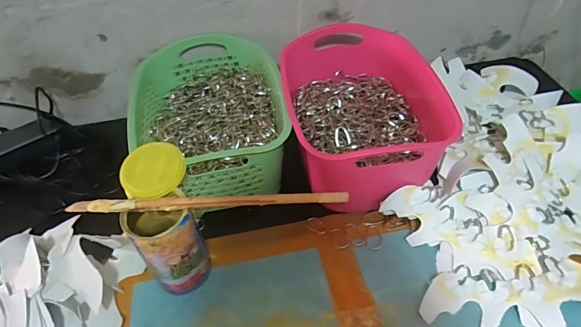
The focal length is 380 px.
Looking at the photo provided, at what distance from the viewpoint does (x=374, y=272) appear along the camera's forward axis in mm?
448

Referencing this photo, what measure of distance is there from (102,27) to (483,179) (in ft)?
1.887

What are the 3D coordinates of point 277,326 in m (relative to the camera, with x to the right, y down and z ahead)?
(-0.013, 0.173, 0.408)

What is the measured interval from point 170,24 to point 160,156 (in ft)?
0.916

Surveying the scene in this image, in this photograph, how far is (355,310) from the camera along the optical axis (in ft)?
1.374

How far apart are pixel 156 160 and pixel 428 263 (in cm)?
33.0

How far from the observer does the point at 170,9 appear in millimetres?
572

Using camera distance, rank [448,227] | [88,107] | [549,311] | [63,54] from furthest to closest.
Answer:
1. [88,107]
2. [63,54]
3. [448,227]
4. [549,311]

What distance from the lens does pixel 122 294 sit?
0.447 meters

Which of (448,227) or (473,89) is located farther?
(473,89)

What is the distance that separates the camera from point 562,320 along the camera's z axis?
395 millimetres

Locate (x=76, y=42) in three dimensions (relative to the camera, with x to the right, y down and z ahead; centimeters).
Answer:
(-31.4, -17.8, 56.4)

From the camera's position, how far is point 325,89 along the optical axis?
61.7cm

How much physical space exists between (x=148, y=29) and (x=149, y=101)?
11.7 cm

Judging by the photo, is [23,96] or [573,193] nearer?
[573,193]

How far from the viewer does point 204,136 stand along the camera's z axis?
21.78 inches

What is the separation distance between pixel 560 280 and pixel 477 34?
46.1cm

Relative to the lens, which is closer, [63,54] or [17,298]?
[17,298]

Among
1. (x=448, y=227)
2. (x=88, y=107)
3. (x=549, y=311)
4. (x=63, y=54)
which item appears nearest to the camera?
(x=549, y=311)

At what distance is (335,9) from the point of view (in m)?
0.611

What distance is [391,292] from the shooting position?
42.9cm

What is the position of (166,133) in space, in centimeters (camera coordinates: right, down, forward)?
(-17.5, -4.3, 54.6)

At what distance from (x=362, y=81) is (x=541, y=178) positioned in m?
0.290
